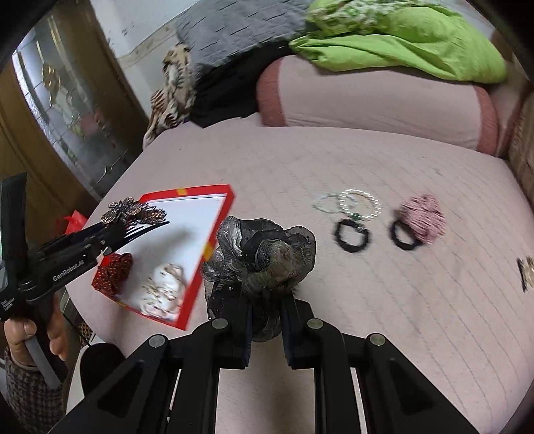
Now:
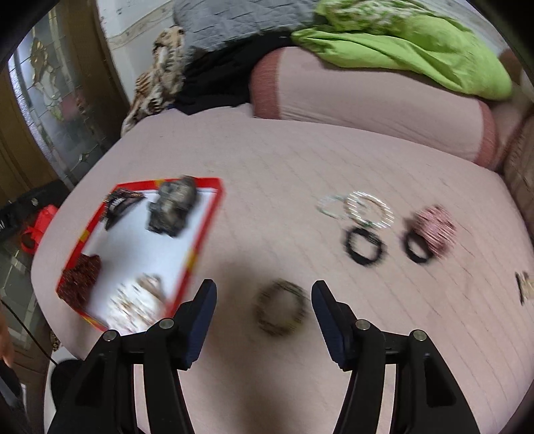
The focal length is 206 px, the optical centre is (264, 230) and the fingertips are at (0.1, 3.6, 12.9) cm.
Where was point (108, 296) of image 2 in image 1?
[139, 284]
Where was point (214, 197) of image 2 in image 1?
[224, 200]
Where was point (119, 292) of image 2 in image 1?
[148, 279]
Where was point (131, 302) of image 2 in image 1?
[158, 286]
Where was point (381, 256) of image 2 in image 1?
[368, 244]
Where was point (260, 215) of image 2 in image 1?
[262, 213]
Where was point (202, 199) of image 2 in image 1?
[214, 203]
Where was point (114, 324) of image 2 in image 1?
[145, 304]
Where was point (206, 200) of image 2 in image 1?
[217, 204]
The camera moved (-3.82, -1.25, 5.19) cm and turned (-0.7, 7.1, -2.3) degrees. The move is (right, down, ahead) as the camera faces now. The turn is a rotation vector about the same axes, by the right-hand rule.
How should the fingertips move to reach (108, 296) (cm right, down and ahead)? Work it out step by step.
Match in image 1: (139, 284)
Lens distortion: too large to triangulate
Estimated depth: about 22.1 cm
Right of the camera: about -22.3 cm
Down from the camera: about 9.4 cm
Offset = (right, down, depth) - fingertips = (-22.3, 9.4, 22.1) - (0.1, 3.6, 12.9) = (-22.4, 5.8, 9.2) cm
Between the fingers? no
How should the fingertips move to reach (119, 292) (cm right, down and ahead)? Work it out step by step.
Match in image 1: (148, 279)
Lens distortion: too large to triangulate
Estimated depth: about 20.0 cm
Right of the camera: about -17.8 cm
Down from the camera: about 7.6 cm
Offset = (right, down, depth) - fingertips = (-17.8, 7.6, 20.0) - (0.1, 3.6, 12.9) = (-17.9, 4.0, 7.1) cm
Between the fingers? no
